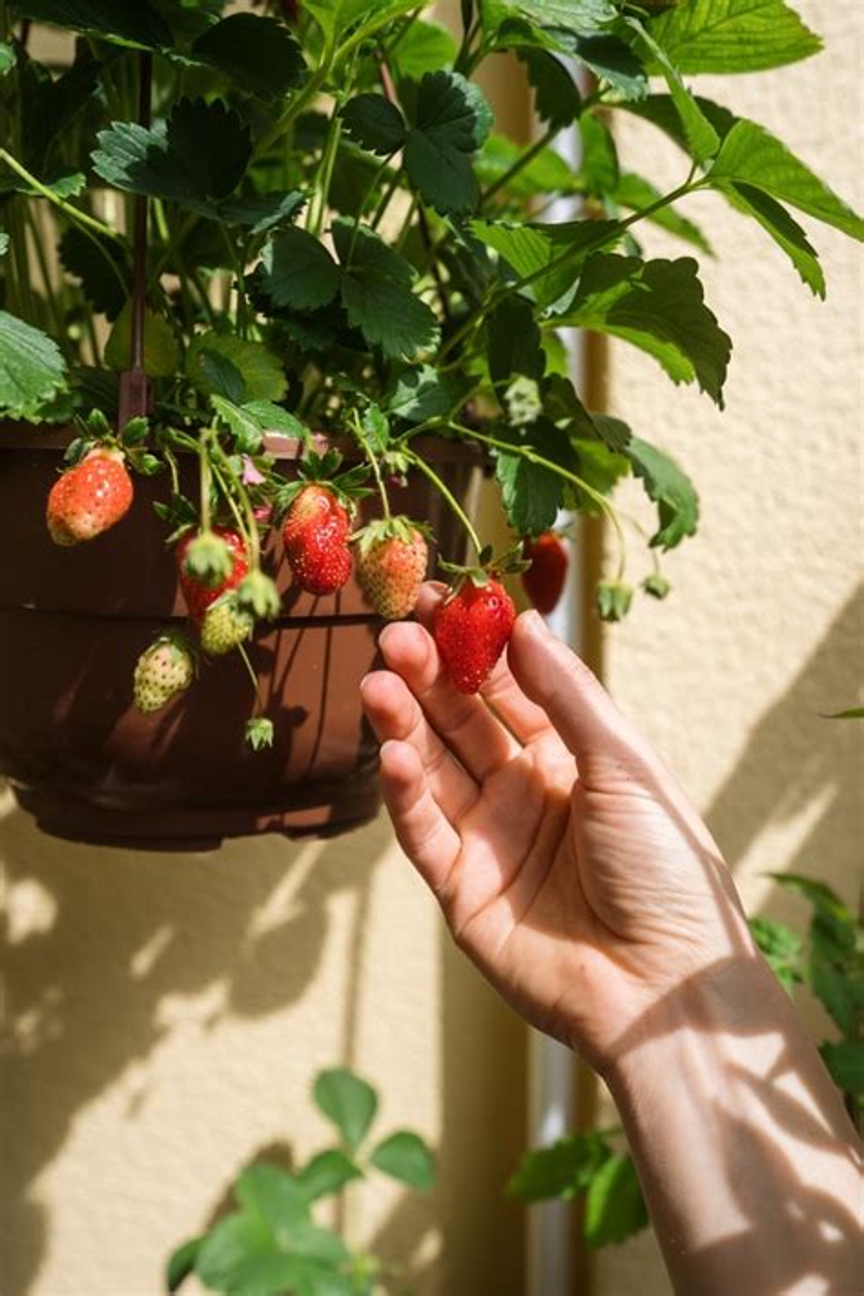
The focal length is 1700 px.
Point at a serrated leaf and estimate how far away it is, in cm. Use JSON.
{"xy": [655, 316], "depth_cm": 59.5}
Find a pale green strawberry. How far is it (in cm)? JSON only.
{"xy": [163, 673], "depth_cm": 54.3}
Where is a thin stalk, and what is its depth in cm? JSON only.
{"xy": [560, 474], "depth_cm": 59.8}
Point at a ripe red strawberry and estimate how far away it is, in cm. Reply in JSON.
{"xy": [473, 631], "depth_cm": 58.2}
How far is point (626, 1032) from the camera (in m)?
0.63
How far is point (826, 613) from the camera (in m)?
0.89
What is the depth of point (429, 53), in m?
0.71
